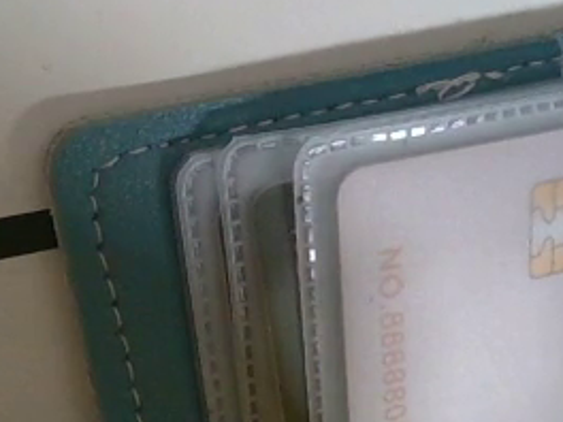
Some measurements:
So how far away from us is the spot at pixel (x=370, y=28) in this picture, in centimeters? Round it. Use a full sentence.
In camera coordinates, the spot at pixel (x=370, y=28) has a depth of 9 centimeters.
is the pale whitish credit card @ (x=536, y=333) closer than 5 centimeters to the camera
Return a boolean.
False
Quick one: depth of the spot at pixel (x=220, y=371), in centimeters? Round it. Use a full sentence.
The spot at pixel (x=220, y=371) has a depth from the camera of 9 centimeters.
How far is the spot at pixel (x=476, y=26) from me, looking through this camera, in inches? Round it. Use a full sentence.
The spot at pixel (x=476, y=26) appears at a camera distance of 4 inches.
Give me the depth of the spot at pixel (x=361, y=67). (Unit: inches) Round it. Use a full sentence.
From where the picture was taken, the spot at pixel (x=361, y=67) is about 4 inches away.
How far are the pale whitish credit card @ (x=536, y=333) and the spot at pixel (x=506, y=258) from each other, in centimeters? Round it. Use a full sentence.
The estimated distance from the spot at pixel (x=506, y=258) to the pale whitish credit card @ (x=536, y=333) is 1 centimeter.
